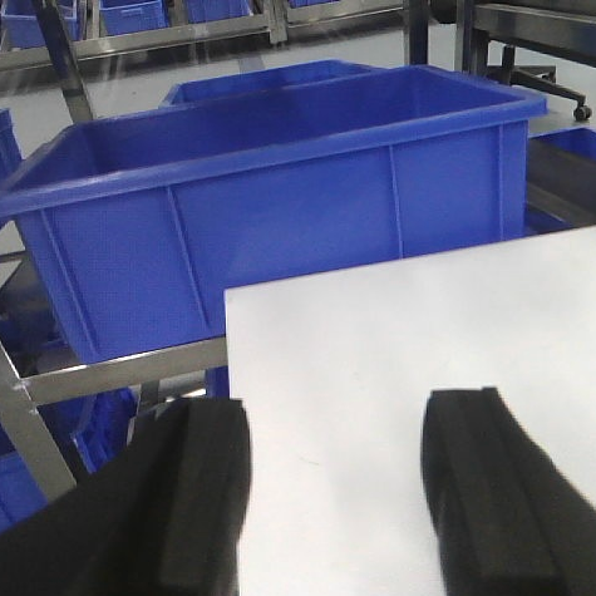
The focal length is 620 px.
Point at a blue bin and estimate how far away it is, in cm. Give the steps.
Position in the image: (149, 212)
Edge pixels: (32, 254), (525, 150)
Apparent size = sqrt((525 - 32)^2 + (254 - 150)^2) = 504 px
True size: about 43.6 cm
Depth = focal length * true size / apparent size = 620 * 43.6 / 504 = 53.6 cm
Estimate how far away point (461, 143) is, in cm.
54.3
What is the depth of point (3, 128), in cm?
107.5
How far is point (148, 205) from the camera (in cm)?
50.8
